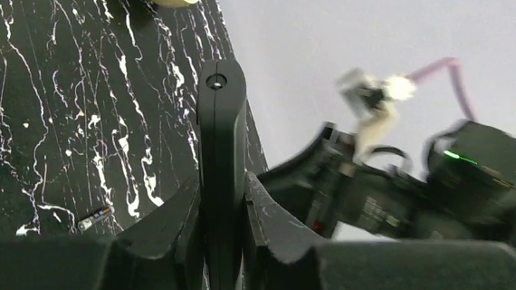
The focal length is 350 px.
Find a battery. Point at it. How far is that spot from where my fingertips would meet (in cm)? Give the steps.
Where the fingertips would meet: pixel (223, 178), depth ≈ 14.9 cm
Battery: pixel (100, 215), depth ≈ 35.8 cm
Ahead = object depth − fingertip depth = 35.8 − 14.9 = 20.9 cm
Right of the fingertips ≈ -12.7 cm
Down from the fingertips ≈ 6.4 cm
Total distance = √(ahead² + right² + down²) = √(20.9² + (-12.7)² + 6.4²) = 25.3 cm
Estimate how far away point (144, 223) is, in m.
0.089
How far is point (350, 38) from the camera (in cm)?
76.3
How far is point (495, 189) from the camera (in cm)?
24.1
